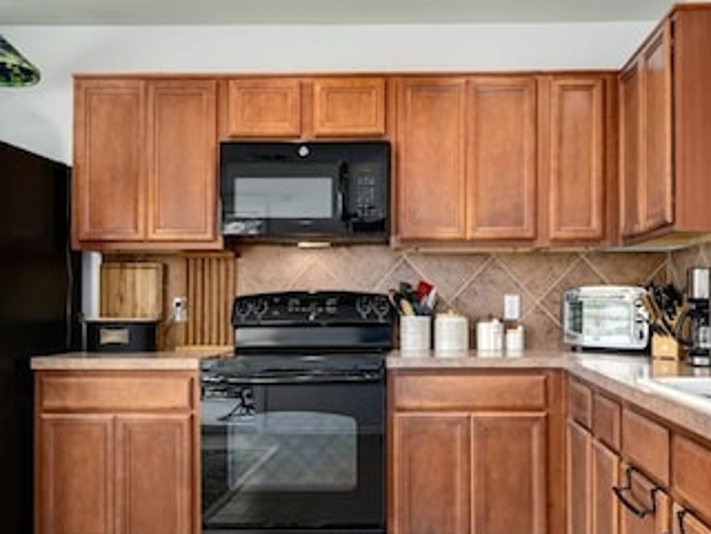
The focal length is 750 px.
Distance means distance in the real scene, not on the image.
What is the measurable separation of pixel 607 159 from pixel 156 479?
2358mm

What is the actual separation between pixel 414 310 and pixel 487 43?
1342 mm

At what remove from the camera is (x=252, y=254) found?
12.2 feet

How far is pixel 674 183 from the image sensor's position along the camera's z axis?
2.45 meters

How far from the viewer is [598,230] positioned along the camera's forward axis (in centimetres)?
325

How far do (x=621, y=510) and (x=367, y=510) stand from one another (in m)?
1.18

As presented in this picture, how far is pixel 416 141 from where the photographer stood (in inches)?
132

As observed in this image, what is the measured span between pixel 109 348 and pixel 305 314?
35.0 inches

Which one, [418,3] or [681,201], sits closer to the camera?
[681,201]

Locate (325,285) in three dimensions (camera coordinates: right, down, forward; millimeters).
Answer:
(-138, 97, 3660)

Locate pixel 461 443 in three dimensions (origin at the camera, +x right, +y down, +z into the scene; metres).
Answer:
(0.43, 0.72, 2.96)

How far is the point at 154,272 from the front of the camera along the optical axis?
3.68 metres

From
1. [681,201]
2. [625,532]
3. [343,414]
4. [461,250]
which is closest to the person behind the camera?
[625,532]

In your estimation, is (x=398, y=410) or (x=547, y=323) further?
(x=547, y=323)

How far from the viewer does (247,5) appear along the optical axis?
11.5 feet

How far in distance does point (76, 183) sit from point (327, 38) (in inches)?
53.3

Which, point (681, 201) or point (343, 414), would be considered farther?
point (343, 414)

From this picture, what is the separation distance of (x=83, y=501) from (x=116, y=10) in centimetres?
220

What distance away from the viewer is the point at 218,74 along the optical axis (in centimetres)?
348

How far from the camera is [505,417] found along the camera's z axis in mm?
2947

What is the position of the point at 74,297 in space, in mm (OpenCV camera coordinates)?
(-1309, 149, 3639)

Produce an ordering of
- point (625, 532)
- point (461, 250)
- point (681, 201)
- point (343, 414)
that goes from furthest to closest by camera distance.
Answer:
1. point (461, 250)
2. point (343, 414)
3. point (681, 201)
4. point (625, 532)

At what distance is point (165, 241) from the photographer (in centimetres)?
346
